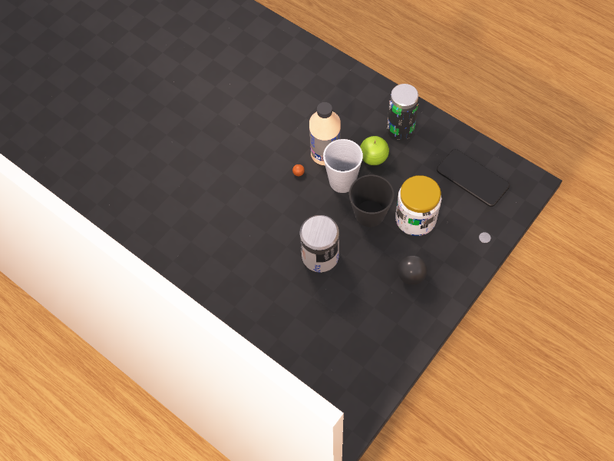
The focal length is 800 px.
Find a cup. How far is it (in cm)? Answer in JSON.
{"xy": [342, 160], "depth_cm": 165.8}
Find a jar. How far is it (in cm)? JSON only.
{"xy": [402, 111], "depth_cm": 162.1}
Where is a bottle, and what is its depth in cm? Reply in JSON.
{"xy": [323, 131], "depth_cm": 159.2}
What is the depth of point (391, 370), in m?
1.488
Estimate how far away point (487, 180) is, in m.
1.658
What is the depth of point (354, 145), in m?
1.602
